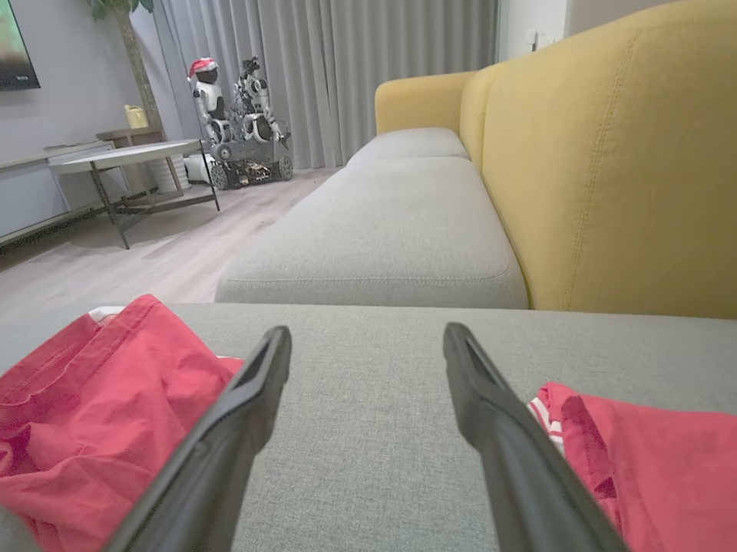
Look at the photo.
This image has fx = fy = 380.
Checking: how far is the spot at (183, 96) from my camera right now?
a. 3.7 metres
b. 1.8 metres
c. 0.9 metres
a. 3.7 metres

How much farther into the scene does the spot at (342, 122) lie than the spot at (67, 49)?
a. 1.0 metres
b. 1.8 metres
a. 1.0 metres

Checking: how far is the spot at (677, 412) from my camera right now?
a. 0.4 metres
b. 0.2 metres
b. 0.2 metres

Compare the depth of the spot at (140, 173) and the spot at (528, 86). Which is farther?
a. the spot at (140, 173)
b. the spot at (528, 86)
a. the spot at (140, 173)

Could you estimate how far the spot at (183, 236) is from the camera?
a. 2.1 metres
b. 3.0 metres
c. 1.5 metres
a. 2.1 metres

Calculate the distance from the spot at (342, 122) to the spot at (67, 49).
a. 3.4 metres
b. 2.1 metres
b. 2.1 metres

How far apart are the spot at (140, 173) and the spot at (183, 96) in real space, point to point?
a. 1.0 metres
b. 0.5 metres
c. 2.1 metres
a. 1.0 metres

